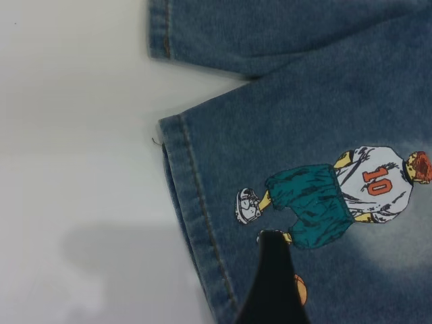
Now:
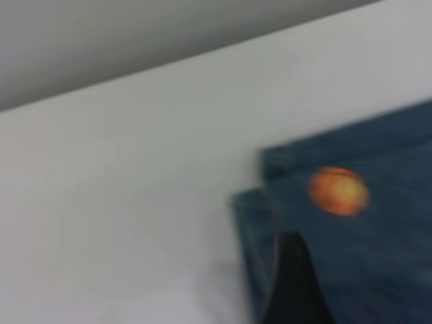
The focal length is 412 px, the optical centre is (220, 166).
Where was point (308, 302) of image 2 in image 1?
on the gripper
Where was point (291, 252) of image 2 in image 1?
on the gripper
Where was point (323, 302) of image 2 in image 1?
on the gripper
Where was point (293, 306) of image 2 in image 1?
on the gripper
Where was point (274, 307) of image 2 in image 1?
on the gripper
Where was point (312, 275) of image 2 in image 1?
on the gripper
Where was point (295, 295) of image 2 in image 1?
on the gripper
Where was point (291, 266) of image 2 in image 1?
on the gripper
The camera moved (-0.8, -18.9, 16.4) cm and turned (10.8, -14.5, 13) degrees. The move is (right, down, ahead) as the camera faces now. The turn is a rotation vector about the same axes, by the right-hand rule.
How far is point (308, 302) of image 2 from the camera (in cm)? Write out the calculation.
In image 1: it moves with the camera, so can't triangulate
Depth by eye ≈ 8.8 cm
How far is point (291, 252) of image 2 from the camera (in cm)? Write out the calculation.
In image 1: it moves with the camera, so can't triangulate
Depth by eye ≈ 11.0 cm
